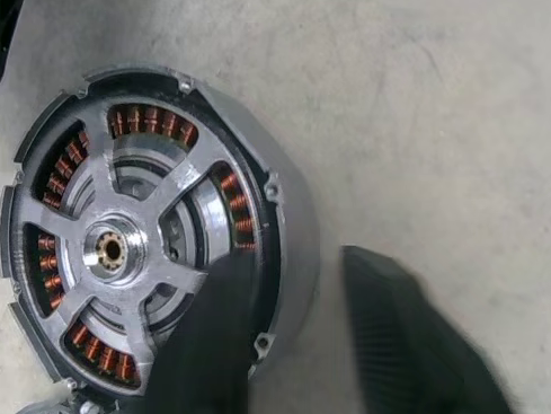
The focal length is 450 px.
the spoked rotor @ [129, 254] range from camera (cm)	9.8
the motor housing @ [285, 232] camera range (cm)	9.5
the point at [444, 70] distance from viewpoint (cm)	10.2
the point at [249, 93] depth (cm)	12.0
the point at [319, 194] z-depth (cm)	11.3
